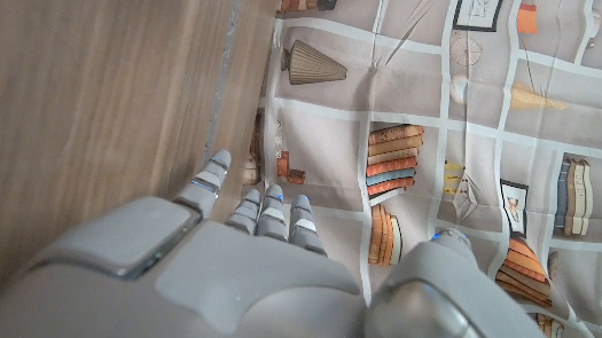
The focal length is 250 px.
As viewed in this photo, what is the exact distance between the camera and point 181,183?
0.18 meters

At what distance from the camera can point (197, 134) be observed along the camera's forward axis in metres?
0.20

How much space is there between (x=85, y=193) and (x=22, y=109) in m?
0.04

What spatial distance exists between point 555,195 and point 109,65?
2.614 ft

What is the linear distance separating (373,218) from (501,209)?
260 mm

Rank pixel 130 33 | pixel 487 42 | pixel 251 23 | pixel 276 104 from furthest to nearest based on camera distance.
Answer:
pixel 487 42
pixel 276 104
pixel 251 23
pixel 130 33

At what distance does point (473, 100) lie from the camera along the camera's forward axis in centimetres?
52.4

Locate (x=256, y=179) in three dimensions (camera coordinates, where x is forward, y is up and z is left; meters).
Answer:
(0.498, -0.019, 0.088)

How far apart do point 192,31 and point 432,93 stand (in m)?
0.49

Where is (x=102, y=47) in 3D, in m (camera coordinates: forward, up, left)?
(0.090, 0.039, 0.069)

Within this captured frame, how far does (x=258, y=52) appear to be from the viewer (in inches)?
15.58

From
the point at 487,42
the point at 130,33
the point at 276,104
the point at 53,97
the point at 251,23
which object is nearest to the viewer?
the point at 53,97

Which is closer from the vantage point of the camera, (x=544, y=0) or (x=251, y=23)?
(x=251, y=23)

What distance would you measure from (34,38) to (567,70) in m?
0.82

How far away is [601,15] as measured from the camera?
567 mm

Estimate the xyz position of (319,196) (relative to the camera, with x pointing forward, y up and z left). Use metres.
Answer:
(0.505, -0.051, -0.036)

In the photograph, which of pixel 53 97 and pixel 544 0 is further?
pixel 544 0

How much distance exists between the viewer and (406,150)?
20.32 inches

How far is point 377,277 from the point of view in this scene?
0.53 m

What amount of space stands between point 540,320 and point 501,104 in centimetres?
45.4

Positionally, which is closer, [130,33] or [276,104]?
[130,33]

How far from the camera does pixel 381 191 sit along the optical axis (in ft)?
1.74

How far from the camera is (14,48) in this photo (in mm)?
63
